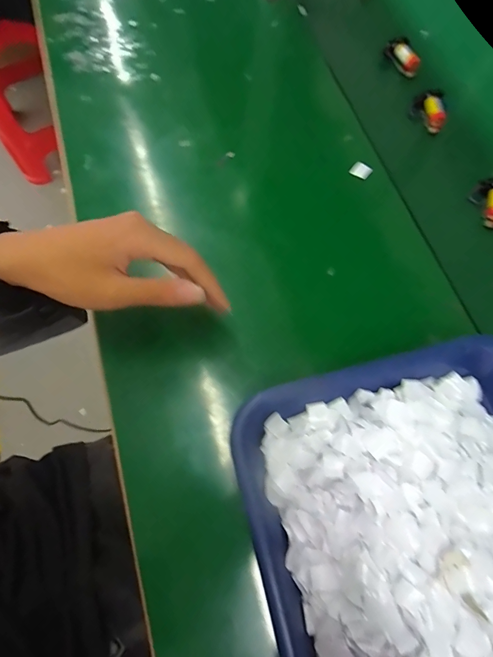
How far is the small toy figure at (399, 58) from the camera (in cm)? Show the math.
Endpoints: (388, 42), (416, 73)
Actual span ≈ 5.3 cm
Span in pixels = √((416 − 388)² + (73 − 42)²) = 42 px
Focal length ≈ 360 px
Depth = focal length × actual span / span in pixels = 360 × 5.3 / 42 = 45.4 cm
